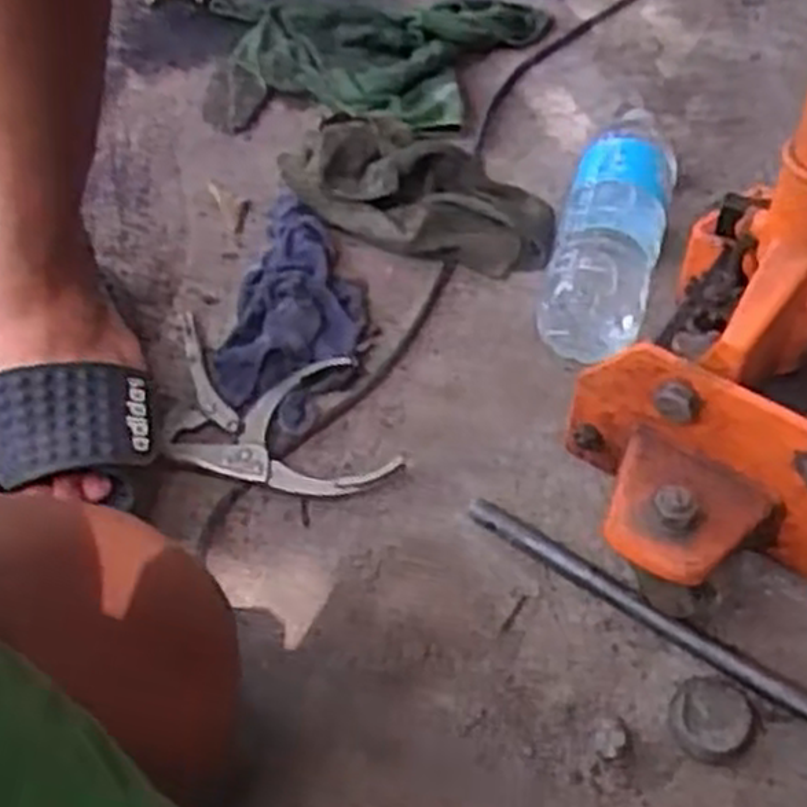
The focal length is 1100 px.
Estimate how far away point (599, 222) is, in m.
0.847
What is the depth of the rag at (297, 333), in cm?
85.8
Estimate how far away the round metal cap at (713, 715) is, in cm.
67.7
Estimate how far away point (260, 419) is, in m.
0.789
